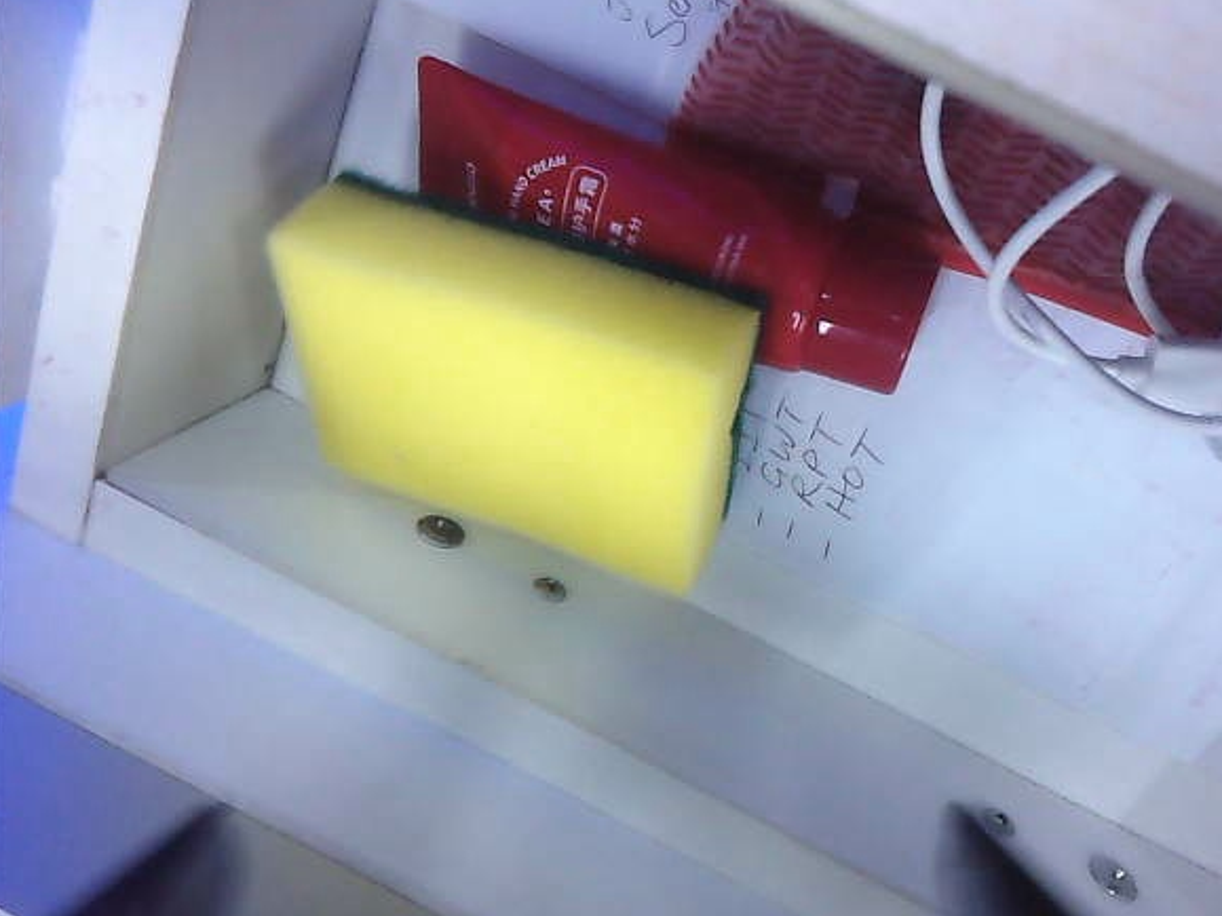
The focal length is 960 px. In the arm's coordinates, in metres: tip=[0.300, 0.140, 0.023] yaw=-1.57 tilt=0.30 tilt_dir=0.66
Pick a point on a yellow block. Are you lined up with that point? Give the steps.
Yellow block: pixel (535, 387)
Going straight down, the gripper lands at: (767, 409)
Gap right in the picture: about -0.042 m
Gap up in the picture: about 0.016 m
Picture right, in the arm's axes = (cos(yaw), sin(yaw)) = (cos(-1.57), sin(-1.57)) = (0.001, -1.000)
Picture up, in the arm's axes = (-sin(yaw), cos(yaw)) = (1.000, 0.001)
Move = gap right * picture right + gap up * picture up = -0.042 * (0.001, -1.000) + 0.016 * (1.000, 0.001) = (0.016, 0.042) m
Target = tip + move = (0.300, 0.140) + (0.016, 0.042) = (0.316, 0.182) m
Distance to move = sqrt(0.016^2 + 0.042^2) = 0.045 m
Lined up (within 0.02 m)? 0.045 >= 0.02, so no
